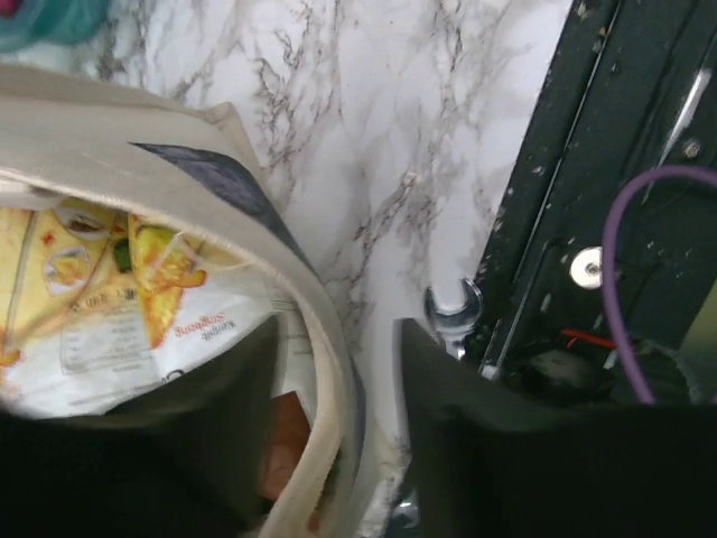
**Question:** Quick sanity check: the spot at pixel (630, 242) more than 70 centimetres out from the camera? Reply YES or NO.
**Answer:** NO

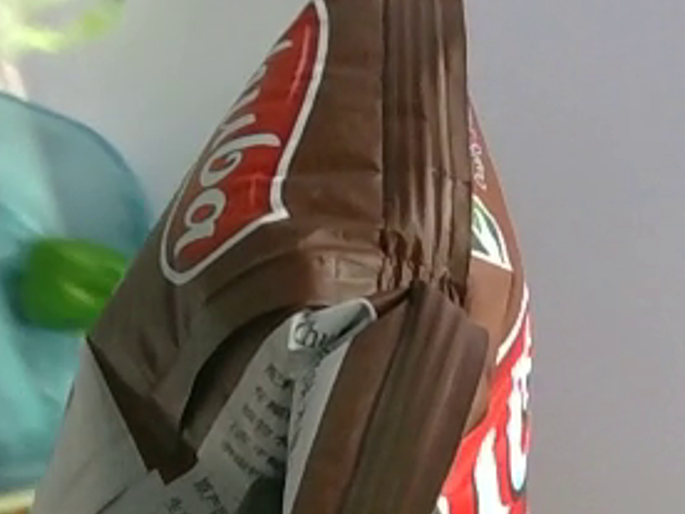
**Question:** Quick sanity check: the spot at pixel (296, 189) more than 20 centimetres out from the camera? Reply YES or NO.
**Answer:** NO

